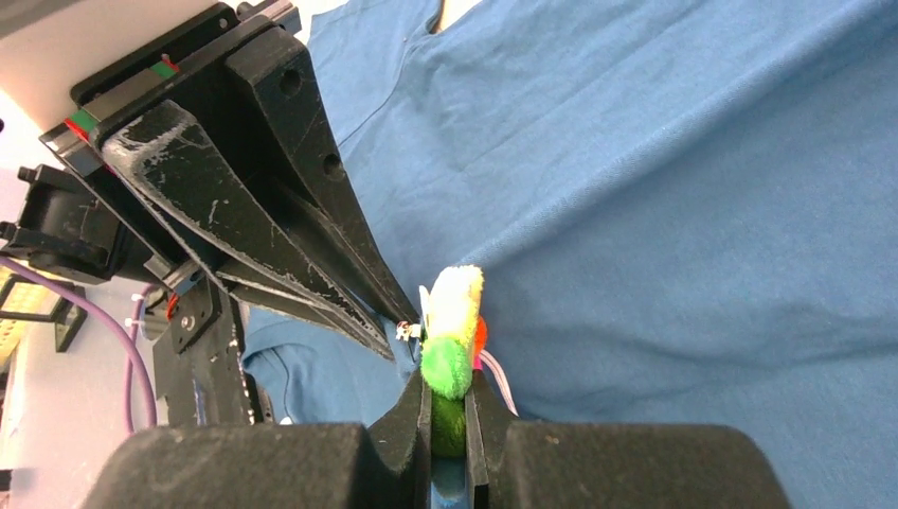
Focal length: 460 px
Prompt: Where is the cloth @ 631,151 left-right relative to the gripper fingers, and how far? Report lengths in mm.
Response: 88 millimeters right

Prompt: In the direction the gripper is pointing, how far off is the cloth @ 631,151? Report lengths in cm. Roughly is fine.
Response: 11 centimeters

